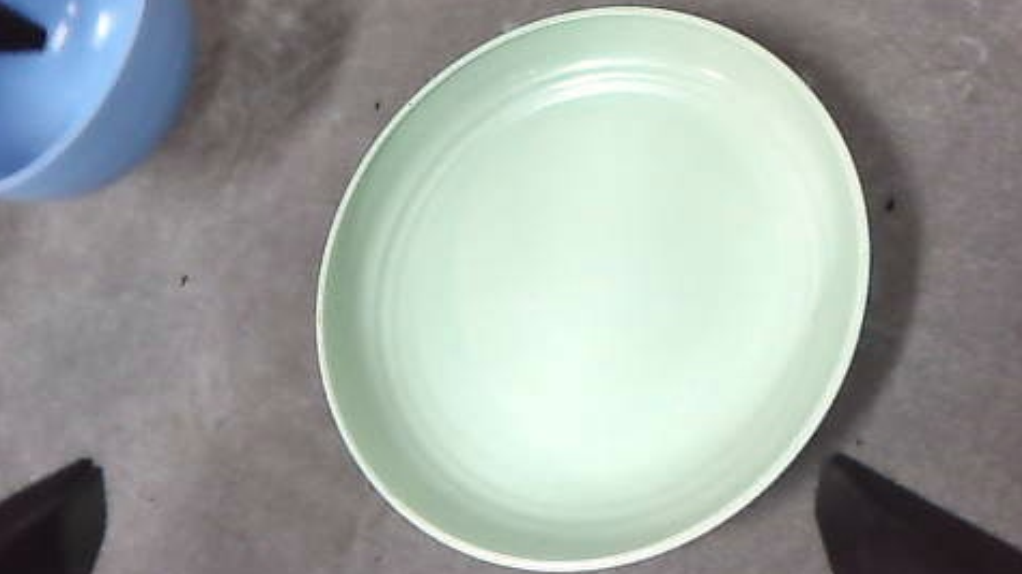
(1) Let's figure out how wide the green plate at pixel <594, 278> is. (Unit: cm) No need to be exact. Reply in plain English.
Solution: For the green plate at pixel <594, 278>, the width is 19cm.
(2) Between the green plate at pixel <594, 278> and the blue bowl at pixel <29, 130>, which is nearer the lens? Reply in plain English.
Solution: Weighing the blue bowl at pixel <29, 130> against the green plate at pixel <594, 278> for camera distance, the nearer is the green plate.
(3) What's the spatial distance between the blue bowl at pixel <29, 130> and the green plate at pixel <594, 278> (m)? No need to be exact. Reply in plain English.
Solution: Measured point to point, the blue bowl at pixel <29, 130> and the green plate at pixel <594, 278> are 0.30m apart.
